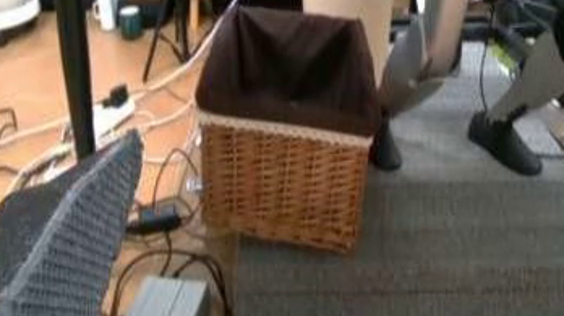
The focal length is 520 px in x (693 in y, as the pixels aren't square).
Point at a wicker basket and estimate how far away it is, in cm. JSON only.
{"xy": [281, 182], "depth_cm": 93.4}
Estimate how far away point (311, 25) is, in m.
1.239
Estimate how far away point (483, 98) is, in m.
1.464
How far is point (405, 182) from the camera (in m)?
1.158
